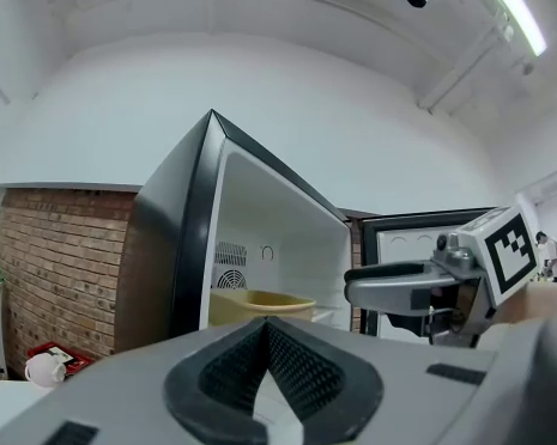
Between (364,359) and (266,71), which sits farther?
(266,71)

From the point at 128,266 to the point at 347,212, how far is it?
91.8cm

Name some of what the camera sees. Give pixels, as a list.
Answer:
- container [264,304]

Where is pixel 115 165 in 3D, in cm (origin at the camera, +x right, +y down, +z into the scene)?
(-80.8, -29.0, 67.7)

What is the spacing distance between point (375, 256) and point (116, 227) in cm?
107.6

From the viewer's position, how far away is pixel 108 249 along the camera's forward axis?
670 mm

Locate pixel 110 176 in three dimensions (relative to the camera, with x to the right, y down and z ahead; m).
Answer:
(-0.817, -0.230, 0.660)

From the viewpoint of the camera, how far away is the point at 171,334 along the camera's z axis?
9.5 cm

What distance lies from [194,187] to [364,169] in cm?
110.6

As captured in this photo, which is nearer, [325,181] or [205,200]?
[205,200]

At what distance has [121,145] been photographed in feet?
2.308

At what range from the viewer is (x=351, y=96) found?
3.903 ft

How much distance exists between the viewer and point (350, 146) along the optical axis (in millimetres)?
1033

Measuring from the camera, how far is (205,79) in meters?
0.920

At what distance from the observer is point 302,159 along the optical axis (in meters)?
0.920

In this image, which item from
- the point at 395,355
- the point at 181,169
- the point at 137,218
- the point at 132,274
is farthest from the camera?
the point at 137,218

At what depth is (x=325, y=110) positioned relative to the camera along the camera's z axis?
1065mm

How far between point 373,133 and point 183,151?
1352mm
